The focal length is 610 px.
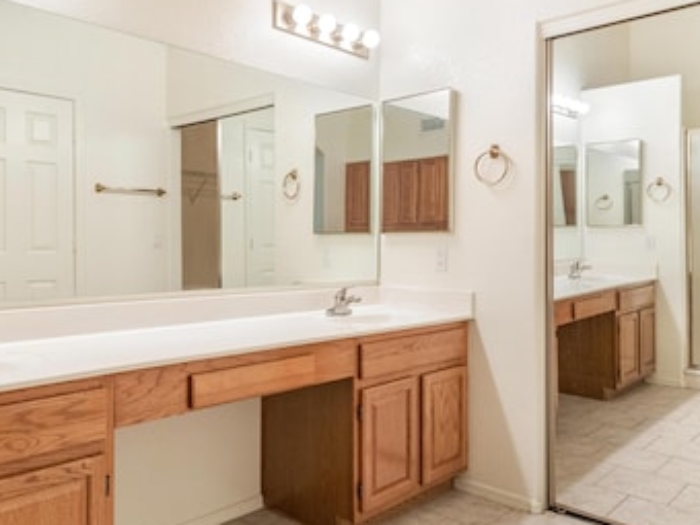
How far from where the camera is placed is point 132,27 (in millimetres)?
2143

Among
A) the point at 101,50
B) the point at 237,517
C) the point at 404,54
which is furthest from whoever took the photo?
the point at 404,54

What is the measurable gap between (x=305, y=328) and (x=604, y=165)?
140 cm

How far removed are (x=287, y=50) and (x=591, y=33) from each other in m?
1.26

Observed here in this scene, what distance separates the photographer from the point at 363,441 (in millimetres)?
2256

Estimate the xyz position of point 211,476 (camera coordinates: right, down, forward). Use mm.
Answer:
(-562, 861, 2384)

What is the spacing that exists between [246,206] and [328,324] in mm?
618

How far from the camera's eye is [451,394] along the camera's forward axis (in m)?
2.65

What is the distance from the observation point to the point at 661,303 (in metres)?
2.44

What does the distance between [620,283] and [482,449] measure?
93 centimetres

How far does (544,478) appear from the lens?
2.59 meters

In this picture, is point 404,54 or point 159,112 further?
point 404,54

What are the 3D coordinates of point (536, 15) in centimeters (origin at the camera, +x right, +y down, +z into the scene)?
(76, -101, 257)

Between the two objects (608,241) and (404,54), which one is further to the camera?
(404,54)

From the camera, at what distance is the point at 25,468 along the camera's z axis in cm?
135

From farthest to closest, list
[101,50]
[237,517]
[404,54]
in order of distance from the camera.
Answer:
[404,54] > [237,517] > [101,50]

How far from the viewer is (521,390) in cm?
261

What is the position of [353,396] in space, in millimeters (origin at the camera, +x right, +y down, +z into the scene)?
(7, 497, 2232)

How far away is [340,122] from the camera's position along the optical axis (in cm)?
296

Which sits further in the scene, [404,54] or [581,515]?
[404,54]

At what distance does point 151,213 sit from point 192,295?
1.15ft

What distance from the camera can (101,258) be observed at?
2.07 metres

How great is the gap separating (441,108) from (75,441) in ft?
6.99
